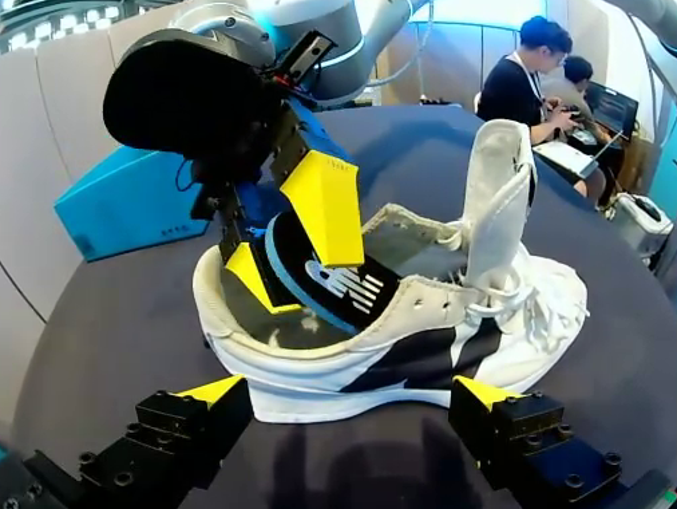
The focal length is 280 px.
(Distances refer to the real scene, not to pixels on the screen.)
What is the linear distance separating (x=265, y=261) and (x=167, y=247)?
0.338m

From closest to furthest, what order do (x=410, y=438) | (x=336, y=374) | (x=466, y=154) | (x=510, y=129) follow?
1. (x=510, y=129)
2. (x=336, y=374)
3. (x=410, y=438)
4. (x=466, y=154)

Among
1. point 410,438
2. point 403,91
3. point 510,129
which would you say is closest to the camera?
point 510,129

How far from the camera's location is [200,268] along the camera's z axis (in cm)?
13.3

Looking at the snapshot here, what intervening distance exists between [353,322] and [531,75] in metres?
1.417

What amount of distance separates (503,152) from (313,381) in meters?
0.153

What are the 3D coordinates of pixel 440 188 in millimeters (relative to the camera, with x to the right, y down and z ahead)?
(152, -101, 397)

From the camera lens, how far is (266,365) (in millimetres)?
134

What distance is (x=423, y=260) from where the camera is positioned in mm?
168

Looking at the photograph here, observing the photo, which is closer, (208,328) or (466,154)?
(208,328)

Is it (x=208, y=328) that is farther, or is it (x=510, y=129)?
(x=208, y=328)

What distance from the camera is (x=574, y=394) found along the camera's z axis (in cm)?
14.7

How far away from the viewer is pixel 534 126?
3.224 feet

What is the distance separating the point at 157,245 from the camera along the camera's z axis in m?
0.382

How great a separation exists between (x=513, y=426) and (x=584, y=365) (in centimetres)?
20.3

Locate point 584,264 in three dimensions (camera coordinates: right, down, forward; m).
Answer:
(0.296, 0.006, 0.247)

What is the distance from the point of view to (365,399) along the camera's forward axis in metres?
0.163

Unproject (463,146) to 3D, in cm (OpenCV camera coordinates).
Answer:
(26.2, -23.4, 53.0)

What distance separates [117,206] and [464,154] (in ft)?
2.023

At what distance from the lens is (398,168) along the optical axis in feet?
1.516

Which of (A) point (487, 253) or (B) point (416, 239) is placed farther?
(B) point (416, 239)

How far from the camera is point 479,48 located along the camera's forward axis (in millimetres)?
1489

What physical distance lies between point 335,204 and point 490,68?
233.5 cm
